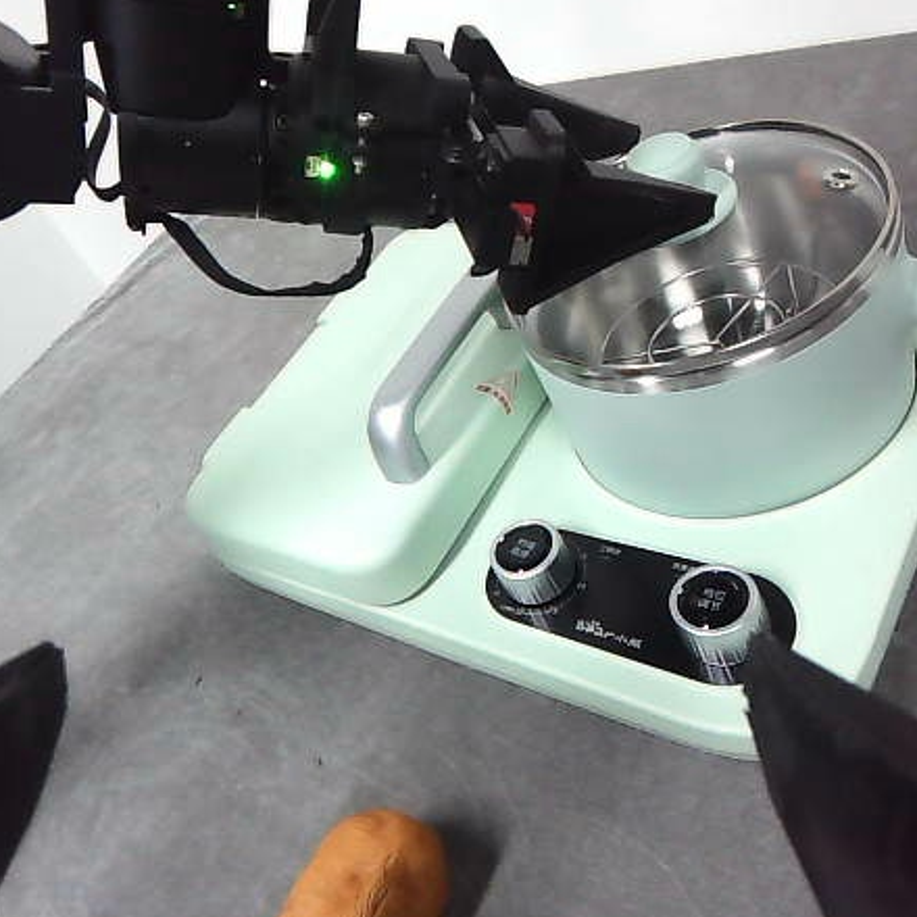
<question>In a left-right flipped copy of this picture, which side would the lid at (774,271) be on relative to the orange-brown potato, left or right?</question>
<answer>left</answer>
<question>Which of the lid or the orange-brown potato has the larger y coordinate if y increases downward in the image?</question>
<answer>the orange-brown potato</answer>
<question>If I exchange the positions of the lid and the orange-brown potato, which way does the lid travel in this photo, left or right?</question>
<answer>left</answer>
